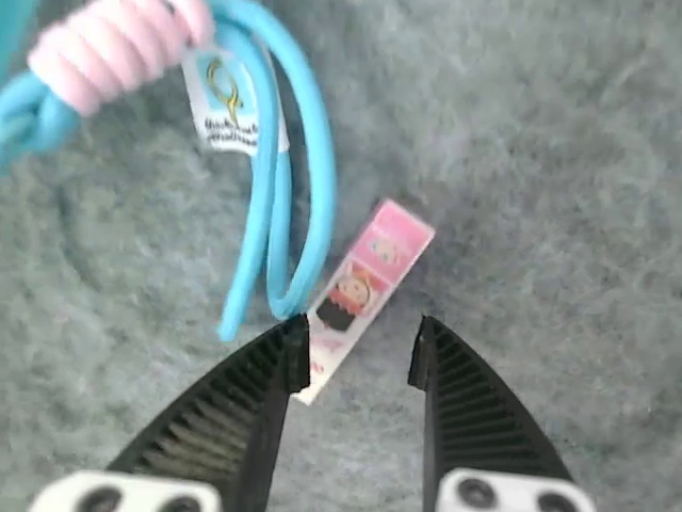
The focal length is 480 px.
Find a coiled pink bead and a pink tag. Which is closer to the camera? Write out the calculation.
Coiled pink bead: pixel (117, 45), depth ≈ 9.7 cm
Pink tag: pixel (394, 239), depth ≈ 12.4 cm
Comparison: 9.7 < 12.4
Answer: coiled pink bead
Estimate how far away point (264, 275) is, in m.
0.142
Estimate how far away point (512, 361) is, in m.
0.144
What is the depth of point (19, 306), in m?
0.145
